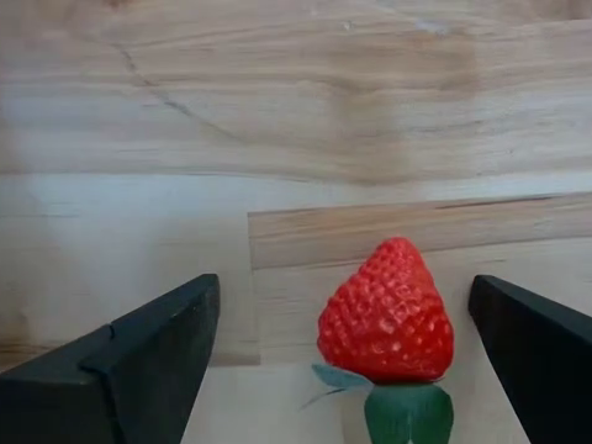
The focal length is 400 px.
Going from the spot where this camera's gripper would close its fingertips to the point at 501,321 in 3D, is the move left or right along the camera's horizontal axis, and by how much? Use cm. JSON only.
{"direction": "right", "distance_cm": 3.2}

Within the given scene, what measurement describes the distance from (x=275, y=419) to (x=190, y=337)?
49 millimetres

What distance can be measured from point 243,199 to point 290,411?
0.209 ft

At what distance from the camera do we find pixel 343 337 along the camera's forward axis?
3.45 inches

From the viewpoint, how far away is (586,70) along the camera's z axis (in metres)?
0.098

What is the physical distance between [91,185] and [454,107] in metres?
0.100

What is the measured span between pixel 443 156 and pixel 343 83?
1.29 inches

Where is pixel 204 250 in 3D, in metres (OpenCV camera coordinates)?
(-0.025, 0.008, 0.113)

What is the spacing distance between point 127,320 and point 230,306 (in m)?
0.040

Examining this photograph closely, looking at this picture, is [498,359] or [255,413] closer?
[498,359]

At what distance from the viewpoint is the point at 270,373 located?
0.381 feet

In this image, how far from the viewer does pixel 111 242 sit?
0.115 meters

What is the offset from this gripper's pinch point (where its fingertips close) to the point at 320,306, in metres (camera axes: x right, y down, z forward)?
(-0.010, 0.004, 0.004)

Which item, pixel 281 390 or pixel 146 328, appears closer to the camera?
pixel 146 328

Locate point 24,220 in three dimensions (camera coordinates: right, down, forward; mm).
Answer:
(-76, 0, 116)

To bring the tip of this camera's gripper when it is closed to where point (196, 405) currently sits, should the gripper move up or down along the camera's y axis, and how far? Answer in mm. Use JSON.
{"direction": "down", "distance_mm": 34}

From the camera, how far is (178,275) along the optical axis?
115mm

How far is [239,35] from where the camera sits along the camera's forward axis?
105 mm

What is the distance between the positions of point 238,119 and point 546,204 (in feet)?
0.282

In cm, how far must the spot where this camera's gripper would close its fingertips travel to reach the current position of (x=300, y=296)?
1.6

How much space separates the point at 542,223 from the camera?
0.104 m

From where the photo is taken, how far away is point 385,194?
10.7 cm

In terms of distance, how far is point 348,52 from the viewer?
0.338 ft

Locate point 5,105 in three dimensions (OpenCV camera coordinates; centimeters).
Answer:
(-7.9, -3.2, 11.2)
